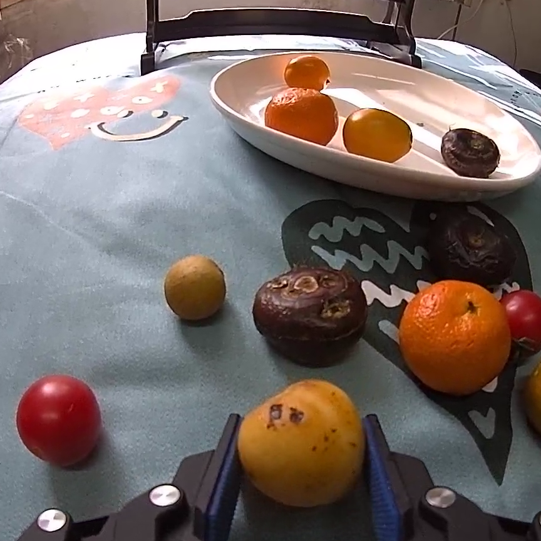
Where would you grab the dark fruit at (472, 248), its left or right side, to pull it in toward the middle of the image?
left
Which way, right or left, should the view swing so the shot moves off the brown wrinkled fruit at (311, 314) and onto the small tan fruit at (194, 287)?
left
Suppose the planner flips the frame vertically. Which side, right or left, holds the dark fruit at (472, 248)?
right
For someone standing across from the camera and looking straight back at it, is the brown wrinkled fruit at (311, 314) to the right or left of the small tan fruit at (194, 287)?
left
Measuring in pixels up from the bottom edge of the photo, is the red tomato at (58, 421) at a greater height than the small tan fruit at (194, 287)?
no
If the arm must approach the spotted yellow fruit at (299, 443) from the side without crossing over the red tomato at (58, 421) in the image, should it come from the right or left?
right
